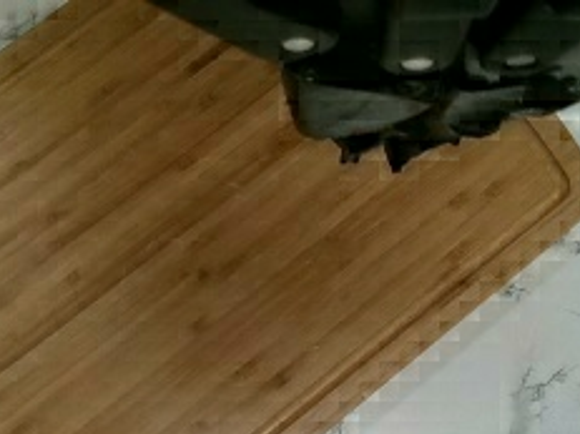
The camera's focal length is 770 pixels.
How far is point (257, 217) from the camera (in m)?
0.44
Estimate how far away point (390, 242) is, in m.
0.43
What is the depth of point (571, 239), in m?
0.45
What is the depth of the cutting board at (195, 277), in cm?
45.5
